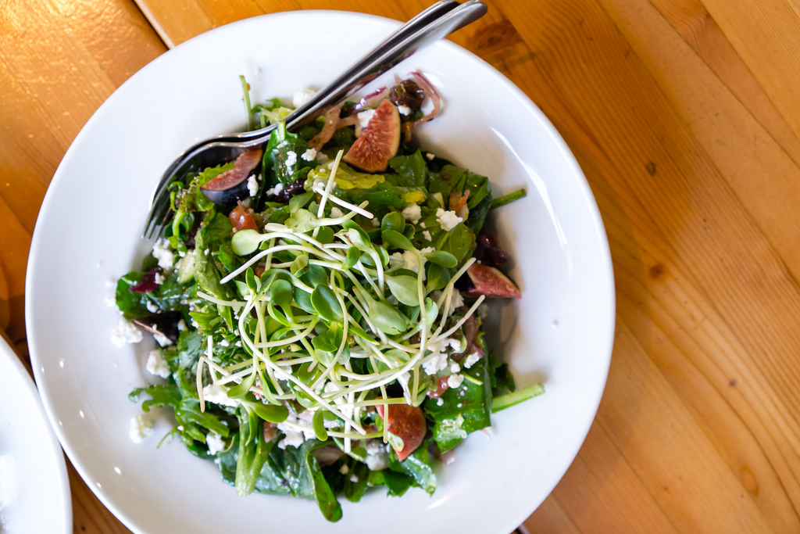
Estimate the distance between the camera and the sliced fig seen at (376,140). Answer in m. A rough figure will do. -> approximately 0.28 metres
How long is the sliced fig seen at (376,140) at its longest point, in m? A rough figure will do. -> approximately 0.03 metres
